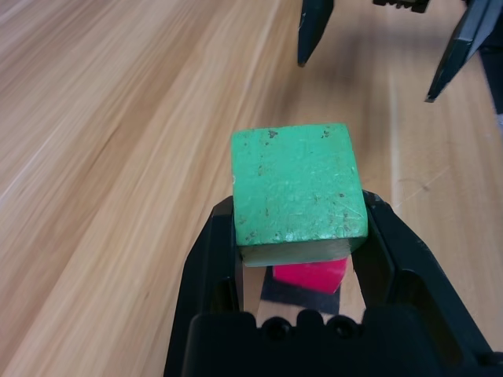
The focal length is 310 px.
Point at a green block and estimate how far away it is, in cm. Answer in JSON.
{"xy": [298, 192], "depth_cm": 9.5}
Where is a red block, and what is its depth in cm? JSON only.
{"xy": [310, 276], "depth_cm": 18.1}
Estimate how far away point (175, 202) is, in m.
0.241
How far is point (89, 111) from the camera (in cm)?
30.5
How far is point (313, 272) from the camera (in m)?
0.172
